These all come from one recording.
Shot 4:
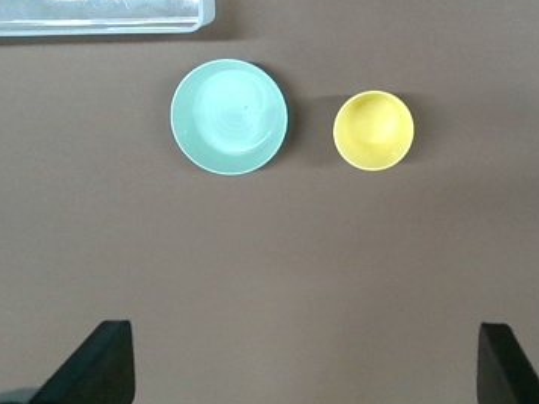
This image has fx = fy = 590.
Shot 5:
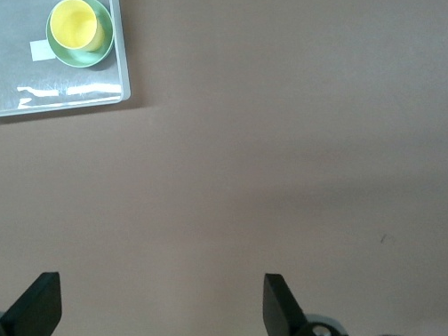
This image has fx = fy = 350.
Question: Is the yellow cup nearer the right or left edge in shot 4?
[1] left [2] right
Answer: 2

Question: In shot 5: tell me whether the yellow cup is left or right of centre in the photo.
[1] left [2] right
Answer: 1

